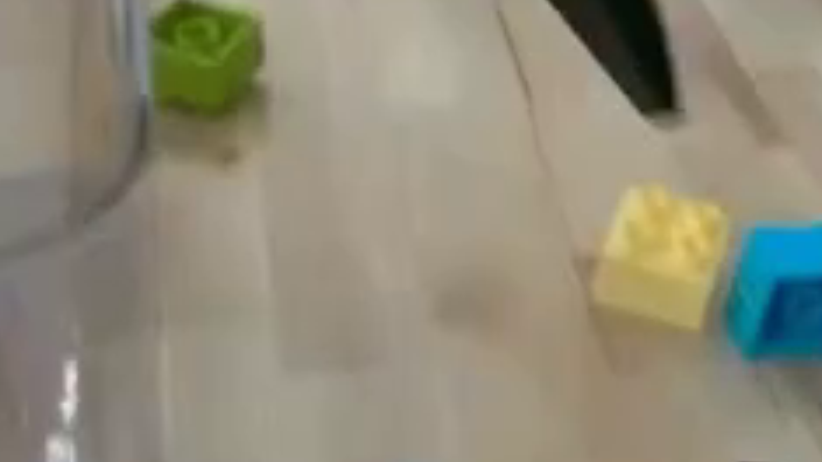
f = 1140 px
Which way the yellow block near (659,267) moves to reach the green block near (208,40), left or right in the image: left.
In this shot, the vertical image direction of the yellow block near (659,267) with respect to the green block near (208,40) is down.
